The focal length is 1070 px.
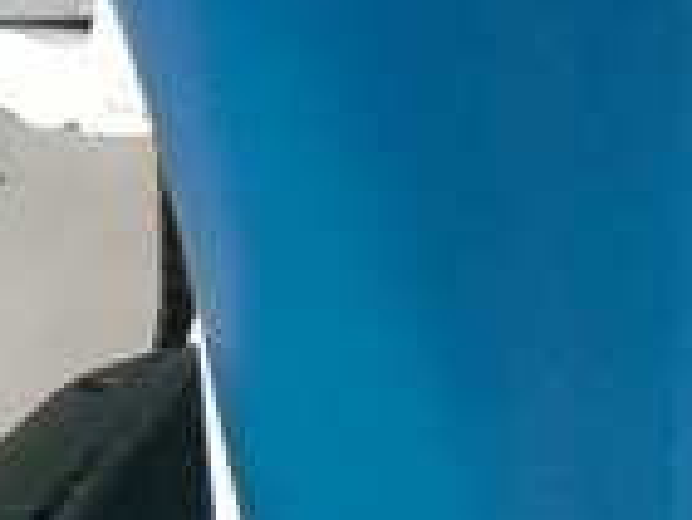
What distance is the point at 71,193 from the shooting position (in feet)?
5.531

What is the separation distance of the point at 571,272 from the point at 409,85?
0.046 feet

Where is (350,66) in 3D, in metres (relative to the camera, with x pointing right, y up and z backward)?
(0.001, 0.010, -0.057)

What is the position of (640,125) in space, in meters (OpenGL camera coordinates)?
(0.013, 0.006, -0.045)

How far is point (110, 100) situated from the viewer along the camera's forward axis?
188.8 cm

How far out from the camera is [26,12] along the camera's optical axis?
209.5 centimetres

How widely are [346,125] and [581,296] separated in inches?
0.67

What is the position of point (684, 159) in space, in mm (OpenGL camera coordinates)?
(15, 4, -46)

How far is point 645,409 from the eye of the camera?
0.167 ft

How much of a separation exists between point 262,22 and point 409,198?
0.012 metres

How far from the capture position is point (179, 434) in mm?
93

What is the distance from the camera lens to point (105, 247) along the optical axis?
1.553m

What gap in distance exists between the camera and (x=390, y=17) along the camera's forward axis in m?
0.055

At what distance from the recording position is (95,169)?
173.5cm

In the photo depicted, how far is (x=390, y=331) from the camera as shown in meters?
0.063
